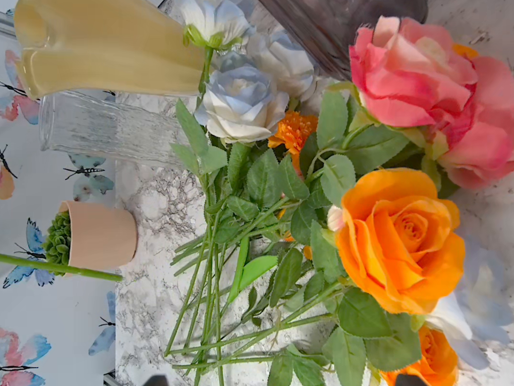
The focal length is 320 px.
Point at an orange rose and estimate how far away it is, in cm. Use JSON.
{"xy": [401, 252], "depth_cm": 17.0}
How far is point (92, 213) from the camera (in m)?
0.61
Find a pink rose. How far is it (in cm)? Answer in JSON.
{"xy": [414, 80], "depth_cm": 17.9}
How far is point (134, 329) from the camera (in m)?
0.66
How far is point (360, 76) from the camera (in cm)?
19.8
